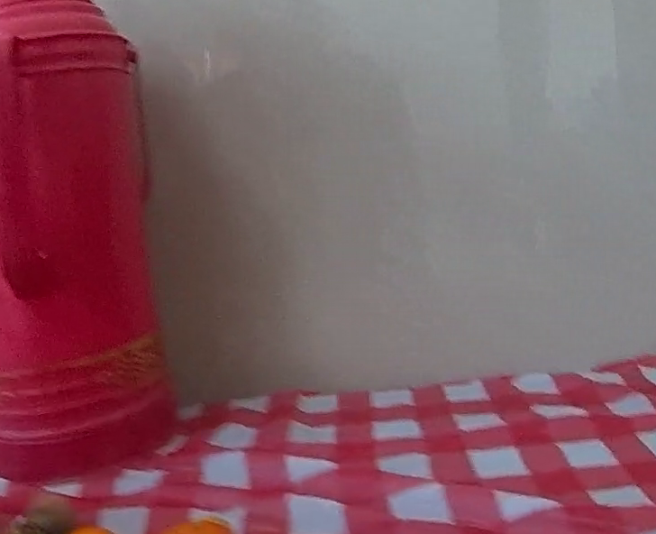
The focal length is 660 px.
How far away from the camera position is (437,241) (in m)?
0.53

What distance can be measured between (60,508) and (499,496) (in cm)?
22.7

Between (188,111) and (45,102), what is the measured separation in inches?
6.37

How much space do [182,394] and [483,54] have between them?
36.7cm

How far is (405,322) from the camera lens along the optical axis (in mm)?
534

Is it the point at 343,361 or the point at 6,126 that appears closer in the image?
the point at 6,126

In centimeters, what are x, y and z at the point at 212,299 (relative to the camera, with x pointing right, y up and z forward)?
(-9.3, -2.5, 53.6)

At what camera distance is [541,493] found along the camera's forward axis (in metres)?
0.33

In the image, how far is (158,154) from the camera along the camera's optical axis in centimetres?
52.3

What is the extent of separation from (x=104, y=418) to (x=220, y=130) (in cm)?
23.9

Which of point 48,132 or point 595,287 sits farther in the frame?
point 595,287

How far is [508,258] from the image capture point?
0.53 metres

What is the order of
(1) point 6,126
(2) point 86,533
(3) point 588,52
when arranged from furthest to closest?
1. (3) point 588,52
2. (1) point 6,126
3. (2) point 86,533

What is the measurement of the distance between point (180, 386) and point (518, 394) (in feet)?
0.89

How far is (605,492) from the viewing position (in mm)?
318

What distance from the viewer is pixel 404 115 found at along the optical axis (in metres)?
0.51

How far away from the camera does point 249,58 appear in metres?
0.51

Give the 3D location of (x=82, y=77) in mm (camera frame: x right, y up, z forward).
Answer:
(-151, 123, 388)

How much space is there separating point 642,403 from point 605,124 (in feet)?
0.75

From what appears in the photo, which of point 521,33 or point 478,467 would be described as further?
point 521,33

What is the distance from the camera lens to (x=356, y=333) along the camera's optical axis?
53.5 cm

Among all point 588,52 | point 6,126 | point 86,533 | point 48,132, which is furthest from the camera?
point 588,52

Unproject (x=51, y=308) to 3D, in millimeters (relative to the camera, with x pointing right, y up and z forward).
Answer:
(-168, -20, 387)
